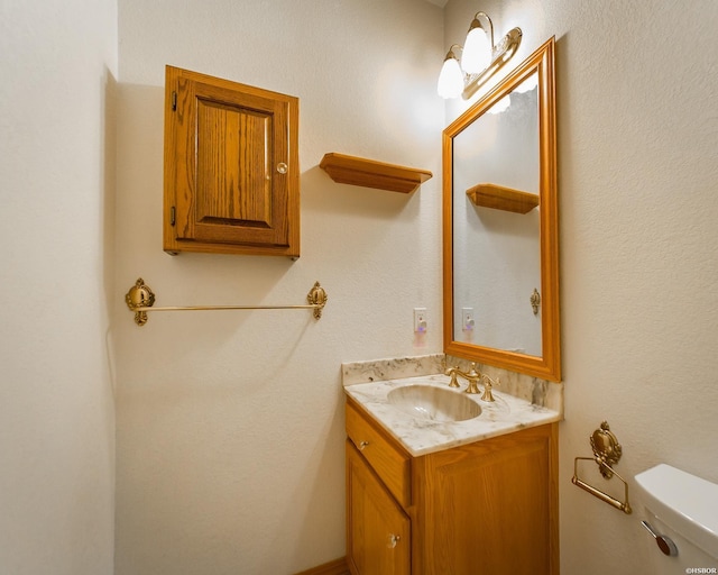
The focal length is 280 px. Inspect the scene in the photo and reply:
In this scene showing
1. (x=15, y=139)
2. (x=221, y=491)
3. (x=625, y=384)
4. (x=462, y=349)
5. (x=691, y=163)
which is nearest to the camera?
(x=15, y=139)

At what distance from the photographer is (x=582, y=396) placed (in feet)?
2.75

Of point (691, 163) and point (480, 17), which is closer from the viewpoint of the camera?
point (691, 163)

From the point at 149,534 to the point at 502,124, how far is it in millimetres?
1964

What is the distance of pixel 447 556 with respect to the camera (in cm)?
75

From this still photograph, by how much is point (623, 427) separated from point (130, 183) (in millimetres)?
1652

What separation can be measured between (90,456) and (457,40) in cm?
208

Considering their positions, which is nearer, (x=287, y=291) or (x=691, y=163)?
(x=691, y=163)

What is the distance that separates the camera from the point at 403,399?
46.2 inches

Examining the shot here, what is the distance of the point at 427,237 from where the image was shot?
53.4 inches

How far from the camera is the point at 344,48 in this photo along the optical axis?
48.1 inches

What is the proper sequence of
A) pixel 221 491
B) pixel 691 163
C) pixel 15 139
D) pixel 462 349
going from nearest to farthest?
pixel 15 139
pixel 691 163
pixel 221 491
pixel 462 349

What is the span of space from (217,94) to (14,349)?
2.77ft

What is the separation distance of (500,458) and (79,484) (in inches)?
44.0

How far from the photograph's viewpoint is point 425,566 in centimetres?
72

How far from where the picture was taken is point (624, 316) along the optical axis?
744mm

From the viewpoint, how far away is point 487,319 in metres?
1.20

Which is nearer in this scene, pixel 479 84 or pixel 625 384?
pixel 625 384

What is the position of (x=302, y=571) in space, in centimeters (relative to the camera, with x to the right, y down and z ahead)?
(-23, 115, 113)

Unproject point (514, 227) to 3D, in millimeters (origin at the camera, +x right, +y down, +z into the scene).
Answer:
(603, -233, 1080)

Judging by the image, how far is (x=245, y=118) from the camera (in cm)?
93

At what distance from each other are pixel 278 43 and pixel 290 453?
5.41 ft

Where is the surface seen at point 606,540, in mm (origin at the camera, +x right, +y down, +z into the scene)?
(686, 701, 771)
